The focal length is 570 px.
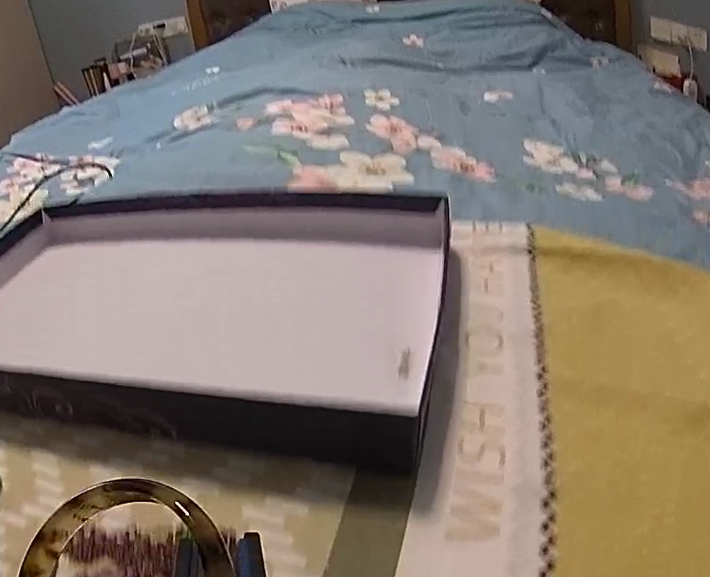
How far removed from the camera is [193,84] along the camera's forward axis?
1209 millimetres

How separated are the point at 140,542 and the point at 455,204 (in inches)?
18.42

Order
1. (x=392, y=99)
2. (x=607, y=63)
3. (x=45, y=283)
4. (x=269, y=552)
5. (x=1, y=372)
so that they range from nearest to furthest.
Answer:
(x=269, y=552) → (x=1, y=372) → (x=45, y=283) → (x=392, y=99) → (x=607, y=63)

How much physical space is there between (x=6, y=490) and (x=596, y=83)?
4.661 ft

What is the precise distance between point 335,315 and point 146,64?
2544mm

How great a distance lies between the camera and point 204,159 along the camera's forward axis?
0.65 m

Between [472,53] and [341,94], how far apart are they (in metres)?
0.78

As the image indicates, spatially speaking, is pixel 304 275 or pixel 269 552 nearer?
pixel 269 552

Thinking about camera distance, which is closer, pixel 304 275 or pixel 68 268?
pixel 304 275

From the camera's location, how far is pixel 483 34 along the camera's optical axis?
1628mm

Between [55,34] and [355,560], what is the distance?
3.12 m

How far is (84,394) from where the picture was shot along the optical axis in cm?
20.8

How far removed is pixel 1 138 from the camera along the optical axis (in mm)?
2325

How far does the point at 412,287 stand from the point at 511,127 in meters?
0.71

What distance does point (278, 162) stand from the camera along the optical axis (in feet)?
2.06

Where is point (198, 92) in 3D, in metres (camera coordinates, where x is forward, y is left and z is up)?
(1.083, 0.293, 0.414)

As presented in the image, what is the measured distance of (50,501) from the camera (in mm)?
185

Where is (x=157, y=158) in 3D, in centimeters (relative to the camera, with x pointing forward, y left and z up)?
(68.9, 24.4, 17.7)

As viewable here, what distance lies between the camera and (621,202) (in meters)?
0.63

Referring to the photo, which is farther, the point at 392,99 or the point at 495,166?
the point at 392,99

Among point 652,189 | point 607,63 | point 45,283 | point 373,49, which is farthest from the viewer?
point 607,63

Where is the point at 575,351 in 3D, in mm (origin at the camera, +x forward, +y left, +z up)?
(254, -106, -24)

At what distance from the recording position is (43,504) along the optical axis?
0.18 m
